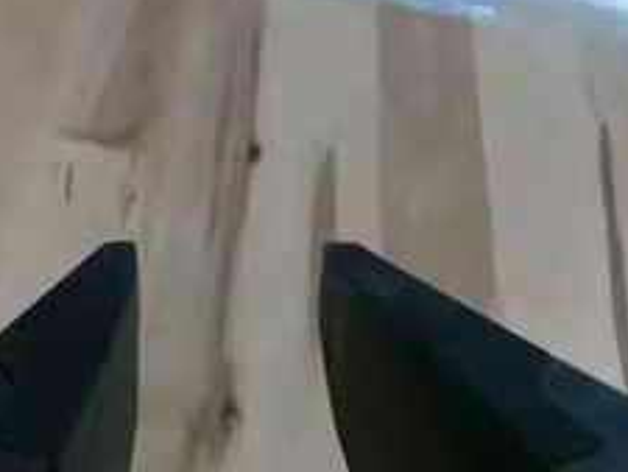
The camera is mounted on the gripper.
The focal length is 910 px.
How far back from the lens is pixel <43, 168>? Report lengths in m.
0.318 m
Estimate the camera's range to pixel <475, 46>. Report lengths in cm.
42.6 cm
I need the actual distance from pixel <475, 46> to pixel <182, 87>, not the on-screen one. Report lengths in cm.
14.4 cm
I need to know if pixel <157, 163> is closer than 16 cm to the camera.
Nope
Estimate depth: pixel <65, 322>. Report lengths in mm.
81 mm
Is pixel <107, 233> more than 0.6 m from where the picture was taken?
Nope
